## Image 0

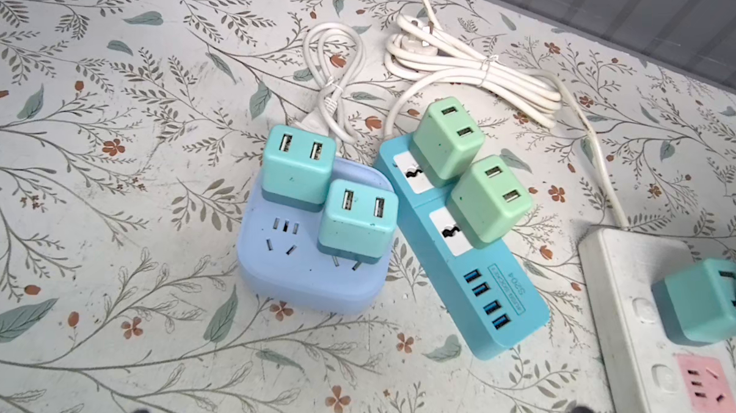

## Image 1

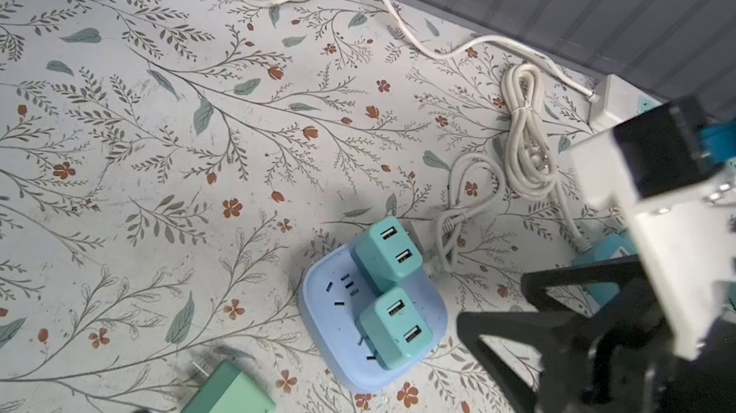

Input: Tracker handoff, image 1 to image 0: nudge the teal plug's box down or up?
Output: up
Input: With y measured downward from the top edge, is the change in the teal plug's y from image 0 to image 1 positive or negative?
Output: positive
